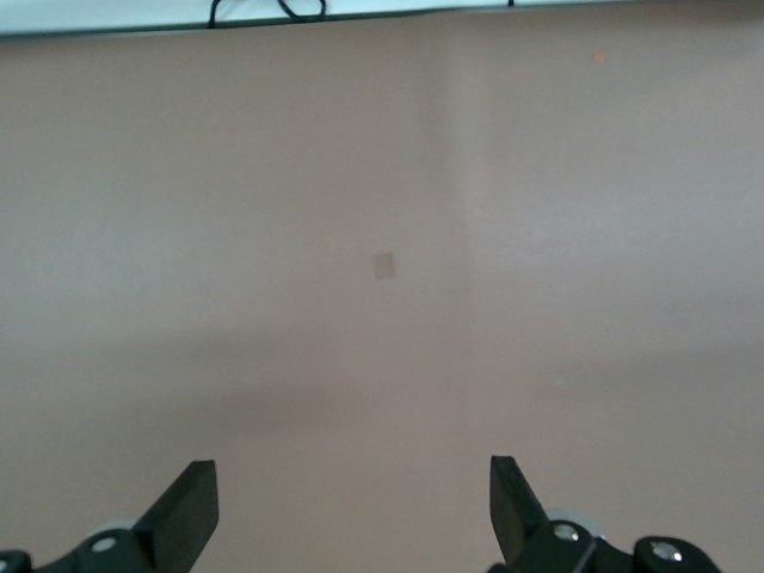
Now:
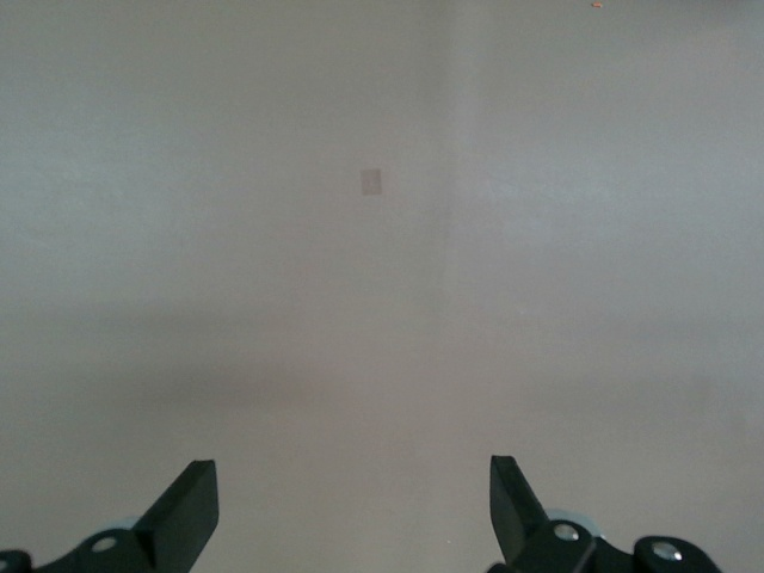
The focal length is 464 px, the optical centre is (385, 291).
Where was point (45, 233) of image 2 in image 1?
[66, 351]
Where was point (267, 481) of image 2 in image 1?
out of view
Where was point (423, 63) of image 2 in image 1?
[424, 140]
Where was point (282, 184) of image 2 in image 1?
[293, 278]
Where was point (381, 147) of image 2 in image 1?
[390, 229]
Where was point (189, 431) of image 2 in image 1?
[222, 539]
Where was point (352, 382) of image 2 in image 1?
[386, 473]
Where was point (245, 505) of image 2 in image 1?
out of view
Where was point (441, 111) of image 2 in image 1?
[447, 185]
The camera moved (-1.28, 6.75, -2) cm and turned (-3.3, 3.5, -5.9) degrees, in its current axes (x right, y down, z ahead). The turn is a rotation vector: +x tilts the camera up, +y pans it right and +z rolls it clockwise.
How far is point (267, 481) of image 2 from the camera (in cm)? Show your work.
In image 1: out of view, so can't triangulate
Depth by eye ≈ 58.4 cm
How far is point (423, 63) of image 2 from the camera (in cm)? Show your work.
In image 1: (424, 140)
Lens distortion: small
Corrected for the turn = (424, 140) rotated by (3.3, -3.5, 5.9) degrees = (413, 114)
Disparity in y = 114 - 63 = 51 px
Pixels from centre = 114 - 291 = -177 px
Depth = (focal length · move down - pixels from centre · move ahead) / disparity = (464 · 6.75 - (-177) · (-2)) / 51 = (3132 - 354) / 51 = 2778 / 51 = 54.5 cm
